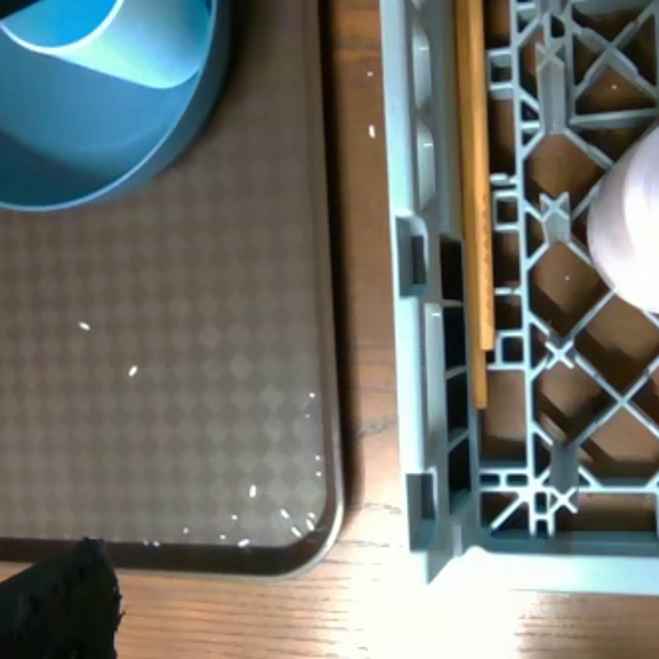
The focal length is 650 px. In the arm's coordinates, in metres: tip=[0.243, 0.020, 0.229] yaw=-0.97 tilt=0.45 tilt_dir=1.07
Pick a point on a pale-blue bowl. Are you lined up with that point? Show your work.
Pale-blue bowl: pixel (44, 136)
Where the gripper would land: (524, 412)
Offset right in the image ≈ -0.279 m
Offset up in the image ≈ 0.152 m
Image right, in the arm's axes = (cos(yaw), sin(yaw)) = (cos(-0.97), sin(-0.97)) = (0.565, -0.825)
Image up, in the arm's axes = (-sin(yaw), cos(yaw)) = (0.825, 0.565)
Move = offset right · image right + offset up · image up = -0.279 · (0.565, -0.825) + 0.152 · (0.825, 0.565) = (-0.032, 0.316) m
New position = tip + move = (0.243, 0.020) + (-0.032, 0.316) = (0.211, 0.336) m
Distance to move = √((-0.032)² + 0.316²) = 0.318 m
Lined up (within 0.02 m)? 0.318 ≥ 0.02, so no
